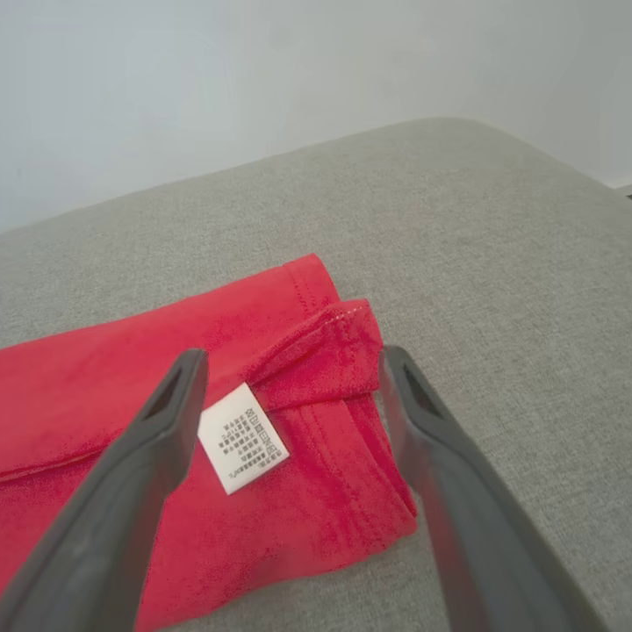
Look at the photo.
Input: Give me the width of the care label at (239, 437), please. Use mm. Number only.
Output: 25
Input: From where this photo was taken, how far away is the care label at (239, 437) in mm? Number only.
Output: 154
